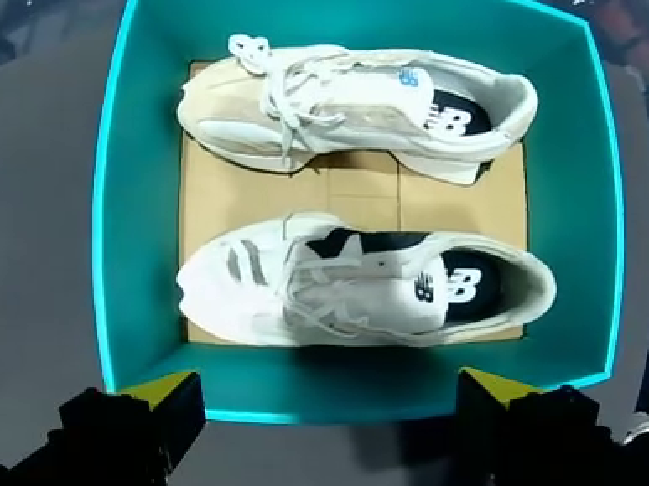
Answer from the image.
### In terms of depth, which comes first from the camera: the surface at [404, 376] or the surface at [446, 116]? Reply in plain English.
Looking at the surface at [404, 376] and the surface at [446, 116], what sits nearer the lens is the surface at [404, 376].

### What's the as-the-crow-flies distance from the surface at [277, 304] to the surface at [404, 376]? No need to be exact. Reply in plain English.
The real-world distance between the surface at [277, 304] and the surface at [404, 376] is approximately 109 mm.

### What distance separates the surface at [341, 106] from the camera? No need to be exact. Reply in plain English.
Measured from the camera, the surface at [341, 106] is 222 mm away.

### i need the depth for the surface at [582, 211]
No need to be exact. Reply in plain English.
The distance from the camera to the surface at [582, 211] is 242 mm.

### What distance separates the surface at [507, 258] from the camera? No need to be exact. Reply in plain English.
The z-distance from the camera to the surface at [507, 258] is 241 mm.

